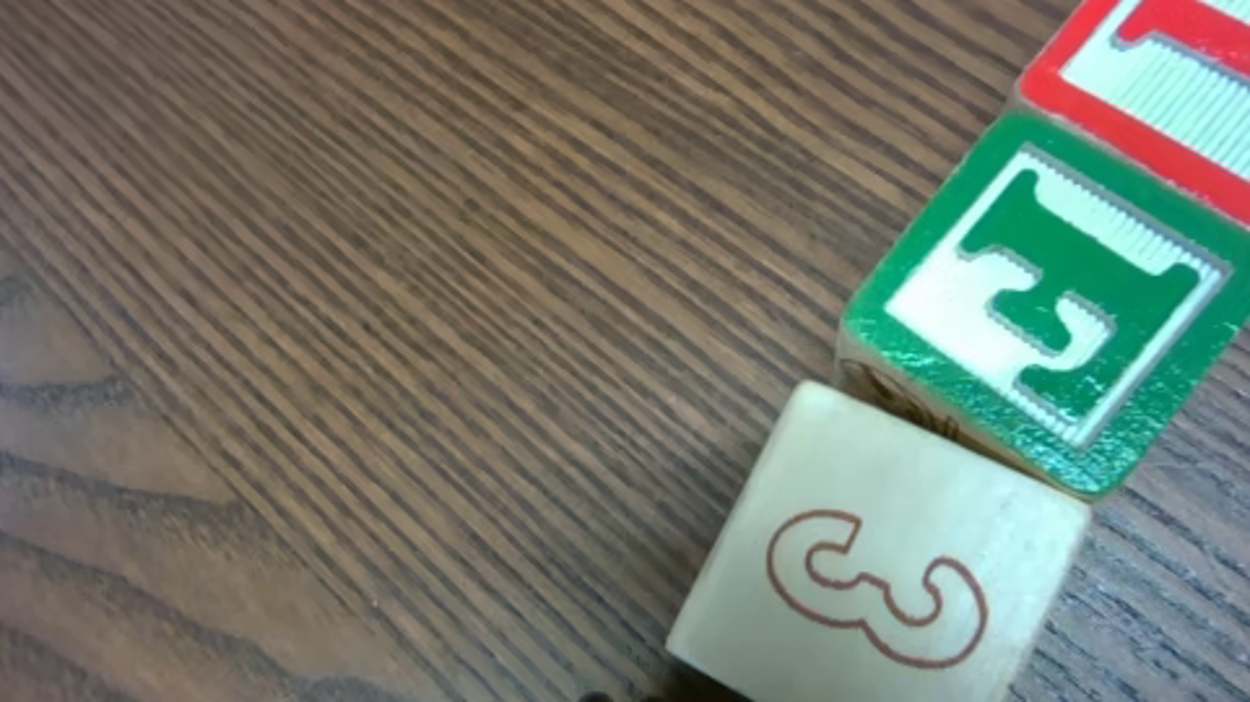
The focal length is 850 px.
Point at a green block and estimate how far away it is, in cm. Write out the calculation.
Location: (1056, 302)
Opposite edges: (910, 228), (1191, 392)
Size in pixels = sqrt((1191 - 910)^2 + (392 - 228)^2) = 325 px
Real size ≈ 3.0 cm
Depth = focal length * real size / size in pixels = 850 * 3.0 / 325 = 7.8 cm
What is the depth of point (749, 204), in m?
0.121
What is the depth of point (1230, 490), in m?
0.101
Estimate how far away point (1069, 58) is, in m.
0.086
